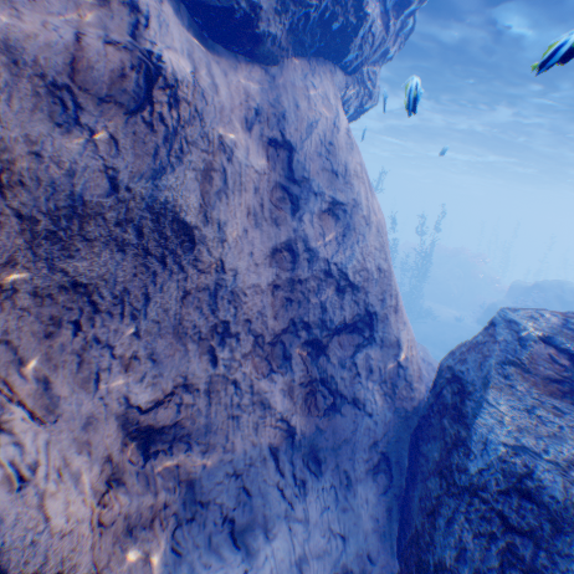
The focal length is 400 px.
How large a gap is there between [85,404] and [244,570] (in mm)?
2477

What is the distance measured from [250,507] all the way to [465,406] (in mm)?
2749

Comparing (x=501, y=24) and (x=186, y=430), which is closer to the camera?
(x=186, y=430)

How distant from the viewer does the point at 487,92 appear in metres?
17.1

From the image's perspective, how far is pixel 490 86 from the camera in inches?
642

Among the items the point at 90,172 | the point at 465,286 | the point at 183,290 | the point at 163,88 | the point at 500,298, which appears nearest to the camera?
the point at 90,172

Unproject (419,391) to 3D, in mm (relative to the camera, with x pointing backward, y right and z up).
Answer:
(-6588, 2248, -1750)

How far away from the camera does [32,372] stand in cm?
342

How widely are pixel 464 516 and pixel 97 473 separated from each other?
10.3 ft

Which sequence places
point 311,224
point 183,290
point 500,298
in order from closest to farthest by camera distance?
1. point 183,290
2. point 311,224
3. point 500,298

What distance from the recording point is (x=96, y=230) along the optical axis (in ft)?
12.2

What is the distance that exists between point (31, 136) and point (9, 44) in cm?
68

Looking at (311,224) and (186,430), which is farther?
(311,224)

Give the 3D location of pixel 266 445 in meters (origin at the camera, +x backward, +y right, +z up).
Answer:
(-5.12, -0.22, -1.95)

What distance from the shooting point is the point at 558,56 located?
106 inches

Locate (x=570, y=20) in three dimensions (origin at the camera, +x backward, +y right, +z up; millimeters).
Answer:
(-10003, 8020, 7527)

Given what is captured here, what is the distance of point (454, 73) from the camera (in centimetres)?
1595

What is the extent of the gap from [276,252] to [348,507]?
3.59 m

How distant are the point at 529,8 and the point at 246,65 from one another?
9.67 meters

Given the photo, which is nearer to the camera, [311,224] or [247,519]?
[247,519]

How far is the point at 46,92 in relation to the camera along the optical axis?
335 centimetres

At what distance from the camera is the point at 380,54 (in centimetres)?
814

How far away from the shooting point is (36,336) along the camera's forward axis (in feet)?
11.4
